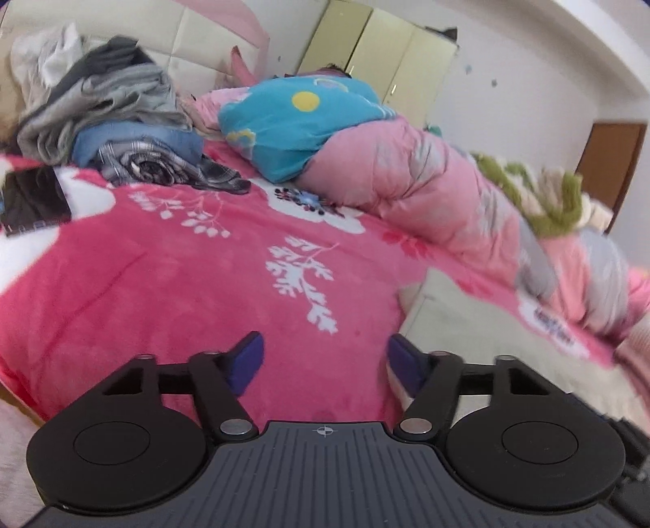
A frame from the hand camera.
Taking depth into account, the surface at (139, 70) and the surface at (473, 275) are 73.1 cm apart.
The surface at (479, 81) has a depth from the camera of 205.8 cm.
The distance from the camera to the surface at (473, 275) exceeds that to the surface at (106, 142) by 30.3 cm.
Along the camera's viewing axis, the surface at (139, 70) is 33.1 cm out.
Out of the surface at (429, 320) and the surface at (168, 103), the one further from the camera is the surface at (168, 103).
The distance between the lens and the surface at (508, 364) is 8.4 cm.
